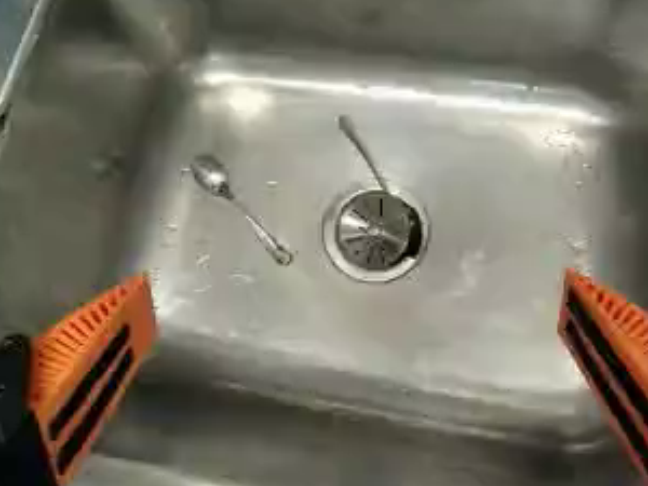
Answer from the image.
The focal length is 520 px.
> In this photo, does the spot at pixel x=232, y=124 lie less than 25 cm from the point the shot was taken from?
no
> quick q: the spot at pixel x=443, y=50 farther from cam than the spot at pixel x=22, y=165?
yes
> Between the spot at pixel x=443, y=50 and the spot at pixel x=72, y=113, how far is it? [centimeters] Just the number.
36.3
> Camera distance of the spot at pixel x=72, y=113? [centimeters] Just the number.
45.1
